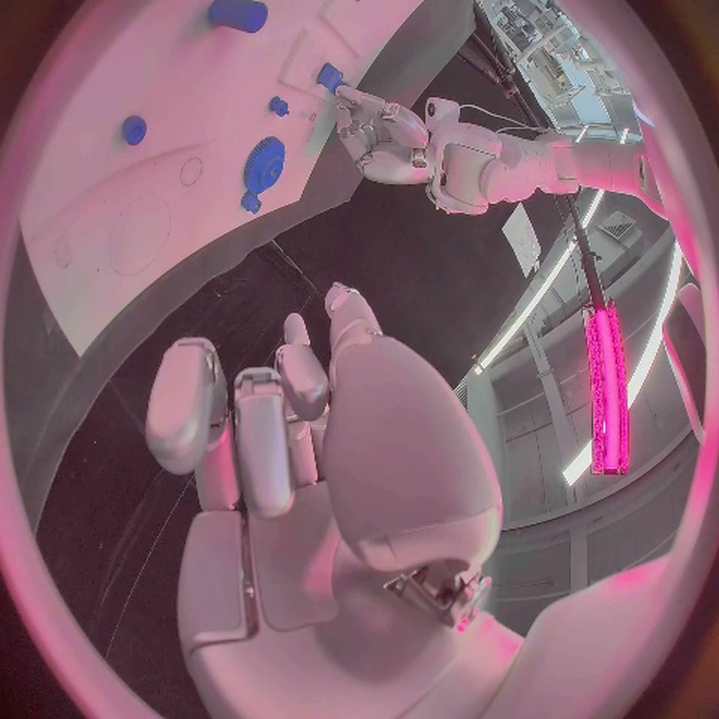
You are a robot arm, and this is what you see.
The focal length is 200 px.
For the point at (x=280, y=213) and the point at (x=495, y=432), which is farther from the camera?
the point at (x=495, y=432)
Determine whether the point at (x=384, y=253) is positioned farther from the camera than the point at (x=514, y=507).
no
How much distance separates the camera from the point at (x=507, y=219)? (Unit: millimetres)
803 millimeters
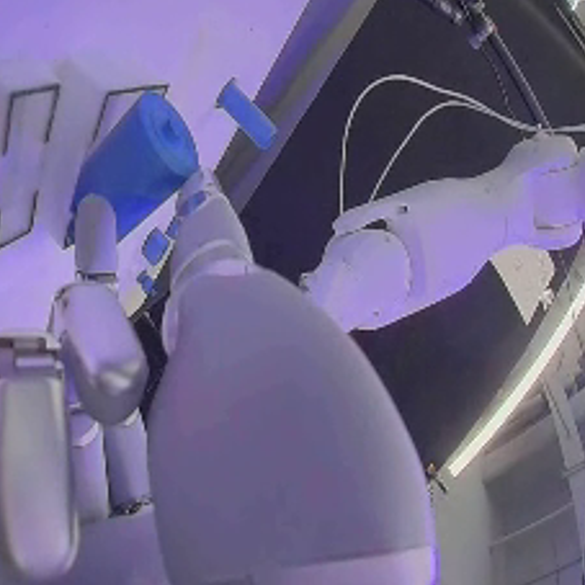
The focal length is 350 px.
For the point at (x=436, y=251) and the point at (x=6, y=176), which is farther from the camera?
the point at (x=436, y=251)
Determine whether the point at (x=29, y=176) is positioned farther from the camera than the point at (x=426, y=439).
no
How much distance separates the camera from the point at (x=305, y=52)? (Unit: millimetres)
381 millimeters
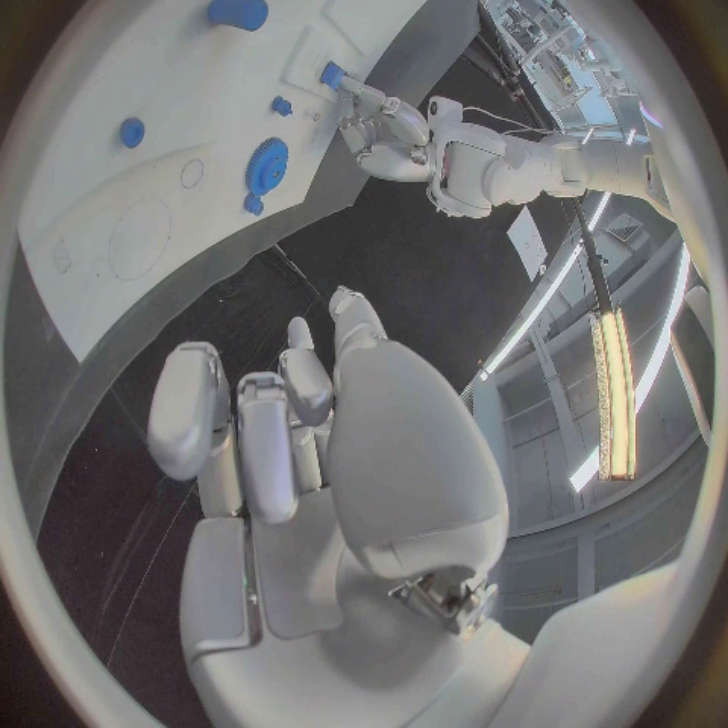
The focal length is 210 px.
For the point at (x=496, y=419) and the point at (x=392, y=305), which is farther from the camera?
the point at (x=496, y=419)
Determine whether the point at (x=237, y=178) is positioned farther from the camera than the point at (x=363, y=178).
no
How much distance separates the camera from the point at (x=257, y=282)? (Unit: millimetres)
816 millimeters
